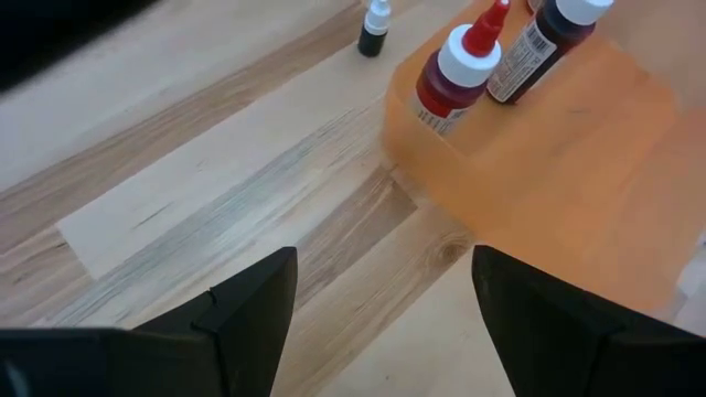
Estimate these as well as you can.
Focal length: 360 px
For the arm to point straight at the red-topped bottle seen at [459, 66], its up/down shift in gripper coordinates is 58 mm up.
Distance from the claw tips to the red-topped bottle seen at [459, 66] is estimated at 112 mm.
